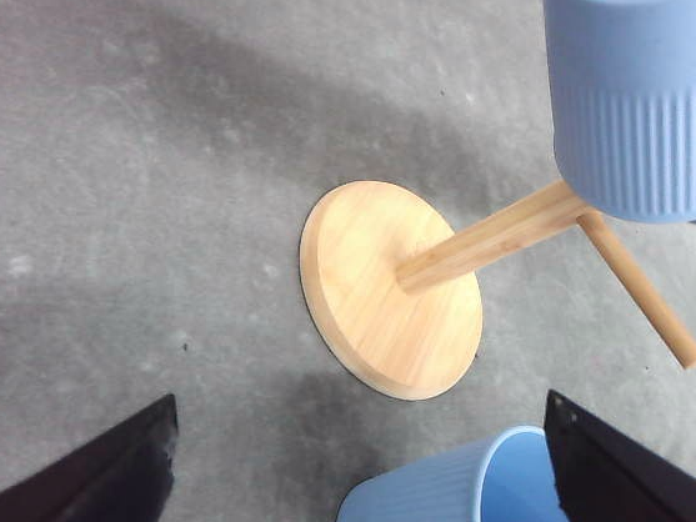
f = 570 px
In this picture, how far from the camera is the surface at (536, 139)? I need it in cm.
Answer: 59.3 centimetres
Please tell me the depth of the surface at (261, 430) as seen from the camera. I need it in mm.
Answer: 290 millimetres
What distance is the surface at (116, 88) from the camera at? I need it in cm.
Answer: 31.5 centimetres
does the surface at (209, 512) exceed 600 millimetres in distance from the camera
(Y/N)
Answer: N
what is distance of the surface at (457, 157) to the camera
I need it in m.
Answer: 0.492 metres
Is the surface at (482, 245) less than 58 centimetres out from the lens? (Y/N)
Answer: Y
